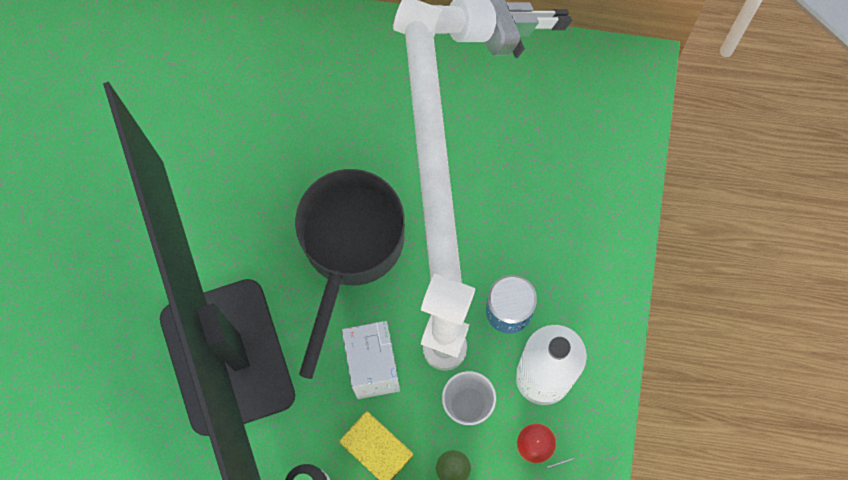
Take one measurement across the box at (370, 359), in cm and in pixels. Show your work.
Actual size ≈ 6.8 cm
Edges: (348, 364), (393, 356)
Apparent size = sqrt((393 - 348)^2 + (364 - 356)^2) = 46 px
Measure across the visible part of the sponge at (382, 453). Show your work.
Actual size ≈ 9.8 cm
Edges: (352, 426), (399, 469)
Apparent size = sqrt((399 - 352)^2 + (469 - 426)^2) = 64 px
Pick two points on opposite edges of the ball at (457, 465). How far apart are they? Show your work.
Actual size ≈ 5.2 cm
Edges: (436, 465), (470, 465)
Apparent size = 470 - 436 = 34 px
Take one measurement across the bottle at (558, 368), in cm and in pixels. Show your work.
Actual size ≈ 8.2 cm
Edges: (524, 352), (577, 378)
Apparent size = sqrt((577 - 524)^2 + (378 - 352)^2) = 59 px
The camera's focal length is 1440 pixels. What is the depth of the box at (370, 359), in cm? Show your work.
Depth = focal length * actual size / apparent size = 1440 * 6.8 / 46 = 212.9 cm
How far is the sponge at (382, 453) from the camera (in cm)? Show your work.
Depth = focal length * actual size / apparent size = 1440 * 9.8 / 64 = 220.5 cm
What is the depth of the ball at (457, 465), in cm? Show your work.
Depth = focal length * actual size / apparent size = 1440 * 5.2 / 34 = 220.2 cm
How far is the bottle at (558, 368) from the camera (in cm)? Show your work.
Depth = focal length * actual size / apparent size = 1440 * 8.2 / 59 = 200.1 cm
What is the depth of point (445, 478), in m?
2.182
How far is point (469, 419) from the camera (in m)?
2.242
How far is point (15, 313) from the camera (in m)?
2.292
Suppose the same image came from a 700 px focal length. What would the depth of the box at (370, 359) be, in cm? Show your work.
Depth = focal length * actual size / apparent size = 700 * 6.8 / 46 = 103.5 cm
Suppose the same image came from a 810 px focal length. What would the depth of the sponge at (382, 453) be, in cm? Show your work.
Depth = focal length * actual size / apparent size = 810 * 9.8 / 64 = 124.0 cm
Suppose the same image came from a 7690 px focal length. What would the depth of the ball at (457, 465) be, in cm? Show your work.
Depth = focal length * actual size / apparent size = 7690 * 5.2 / 34 = 1176.1 cm
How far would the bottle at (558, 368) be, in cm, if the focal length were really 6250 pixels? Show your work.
Depth = focal length * actual size / apparent size = 6250 * 8.2 / 59 = 868.6 cm
